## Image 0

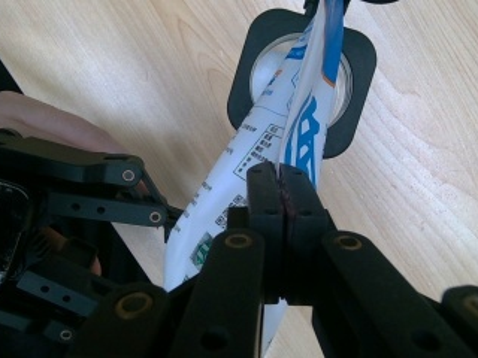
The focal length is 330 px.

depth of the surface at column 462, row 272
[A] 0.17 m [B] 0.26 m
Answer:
[B] 0.26 m
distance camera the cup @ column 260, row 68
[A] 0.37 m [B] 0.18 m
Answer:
[B] 0.18 m
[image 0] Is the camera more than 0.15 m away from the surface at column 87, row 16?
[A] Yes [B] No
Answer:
[A] Yes
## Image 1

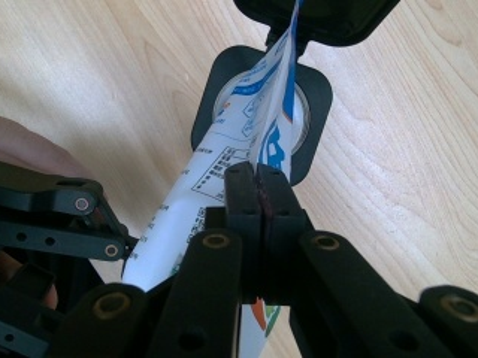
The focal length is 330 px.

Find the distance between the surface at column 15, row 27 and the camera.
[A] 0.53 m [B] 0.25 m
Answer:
[B] 0.25 m
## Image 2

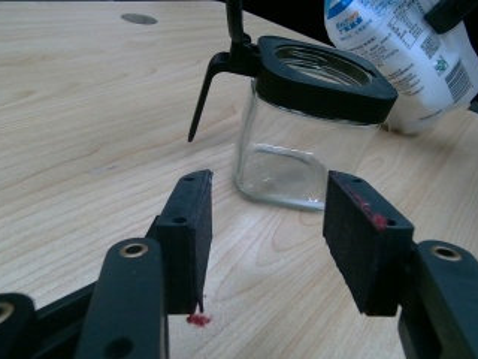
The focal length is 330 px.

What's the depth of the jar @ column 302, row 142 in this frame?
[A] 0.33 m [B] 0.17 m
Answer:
[B] 0.17 m
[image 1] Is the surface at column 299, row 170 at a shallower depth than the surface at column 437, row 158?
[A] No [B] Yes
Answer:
[B] Yes
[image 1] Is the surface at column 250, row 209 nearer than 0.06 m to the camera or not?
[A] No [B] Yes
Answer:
[A] No
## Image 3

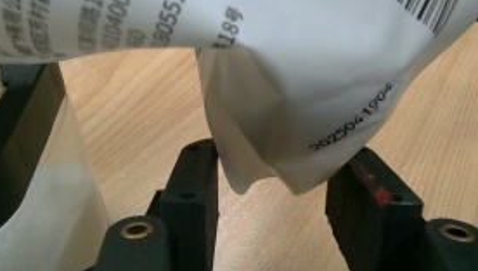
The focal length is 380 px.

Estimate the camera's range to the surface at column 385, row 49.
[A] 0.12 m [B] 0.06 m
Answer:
[B] 0.06 m
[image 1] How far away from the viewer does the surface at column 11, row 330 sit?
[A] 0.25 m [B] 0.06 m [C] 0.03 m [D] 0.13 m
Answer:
[D] 0.13 m
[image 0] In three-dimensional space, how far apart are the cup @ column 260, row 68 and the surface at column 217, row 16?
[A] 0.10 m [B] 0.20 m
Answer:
[A] 0.10 m
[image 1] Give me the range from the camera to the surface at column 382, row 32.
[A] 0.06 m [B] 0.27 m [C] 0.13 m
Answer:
[B] 0.27 m
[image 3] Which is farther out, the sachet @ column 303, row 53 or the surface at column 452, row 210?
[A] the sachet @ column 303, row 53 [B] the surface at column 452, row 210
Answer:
[B] the surface at column 452, row 210
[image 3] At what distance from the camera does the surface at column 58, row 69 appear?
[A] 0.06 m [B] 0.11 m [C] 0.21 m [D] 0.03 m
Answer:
[B] 0.11 m
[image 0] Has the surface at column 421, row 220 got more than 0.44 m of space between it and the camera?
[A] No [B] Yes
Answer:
[A] No
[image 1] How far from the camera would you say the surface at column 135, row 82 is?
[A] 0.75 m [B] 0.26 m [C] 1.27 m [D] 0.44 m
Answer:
[B] 0.26 m
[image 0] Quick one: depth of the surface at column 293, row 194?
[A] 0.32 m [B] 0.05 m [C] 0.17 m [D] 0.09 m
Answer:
[D] 0.09 m
